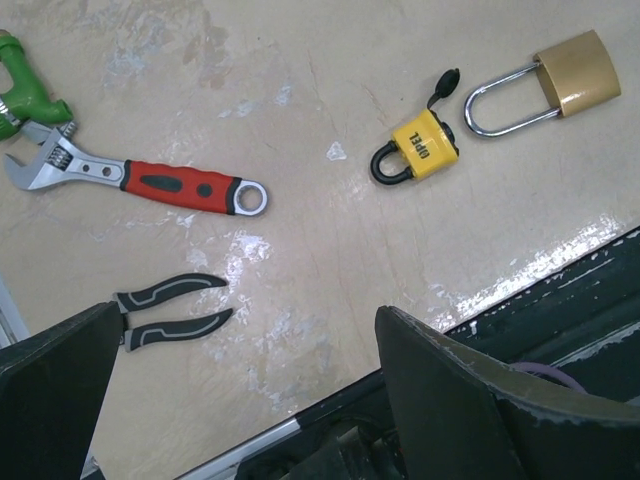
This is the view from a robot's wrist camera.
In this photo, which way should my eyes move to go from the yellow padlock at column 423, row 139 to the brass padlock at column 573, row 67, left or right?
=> Right.
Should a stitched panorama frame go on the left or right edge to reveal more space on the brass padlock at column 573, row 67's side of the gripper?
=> Right.
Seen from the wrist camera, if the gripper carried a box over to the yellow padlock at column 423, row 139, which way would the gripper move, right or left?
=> Right.
